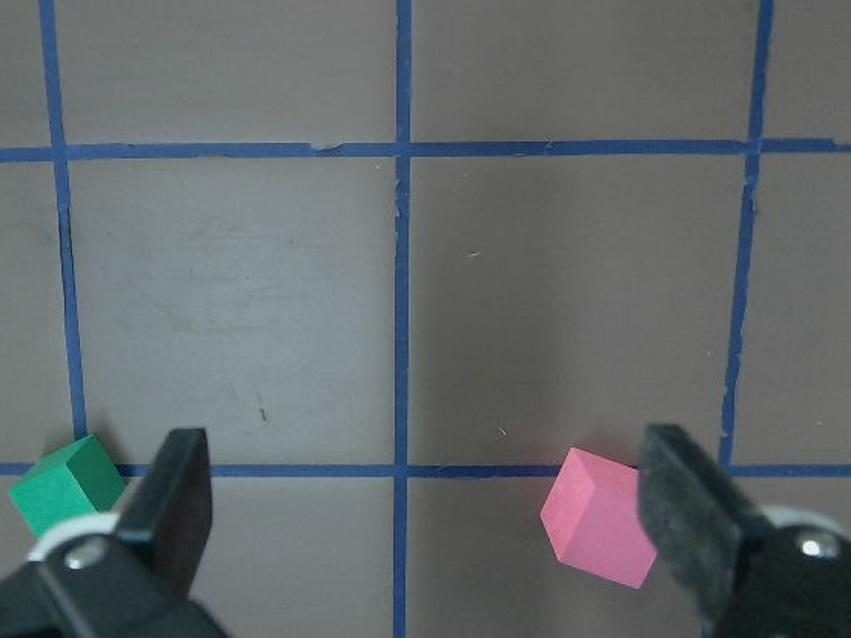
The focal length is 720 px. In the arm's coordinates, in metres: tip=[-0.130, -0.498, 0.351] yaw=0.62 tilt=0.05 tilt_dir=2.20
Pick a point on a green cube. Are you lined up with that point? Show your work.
Green cube: at (74, 483)
Spot straight below the gripper: (400, 243)
Error right in the picture ≈ -0.220 m
Error up in the picture ≈ -0.152 m
Picture right, in the arm's axes = (cos(yaw), sin(yaw)) = (cos(0.62), sin(0.62)) = (0.814, 0.581)
Picture up, in the arm's axes = (-sin(yaw), cos(yaw)) = (-0.581, 0.814)
Move = error right × picture right + error up × picture up = -0.220 × (0.814, 0.581) + (-0.152) × (-0.581, 0.814) = (-0.091, -0.252) m
Target = tip + move = (-0.130, -0.498) + (-0.091, -0.252) = (-0.221, -0.750) m
Length of the move = √((-0.091)² + (-0.252)²) = 0.268 m
Lined up (within 0.02 m)? 0.268 ≥ 0.02, so no
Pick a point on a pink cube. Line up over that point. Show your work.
Pink cube: at (590, 515)
Spot straight below the gripper: (400, 243)
Error right in the picture ≈ 0.121 m
Error up in the picture ≈ -0.173 m
Picture right, in the arm's axes = (cos(yaw), sin(yaw)) = (cos(0.62), sin(0.62)) = (0.814, 0.581)
Picture up, in the arm's axes = (-sin(yaw), cos(yaw)) = (-0.581, 0.814)
Move = error right × picture right + error up × picture up = 0.121 × (0.814, 0.581) + (-0.173) × (-0.581, 0.814) = (0.199, -0.071) m
Target = tip + move = (-0.130, -0.498) + (0.199, -0.071) = (0.069, -0.569) m
Length of the move = √(0.199² + (-0.071)²) = 0.211 m
Lined up before moving (within 0.02 m)? 0.211 ≥ 0.02, so no
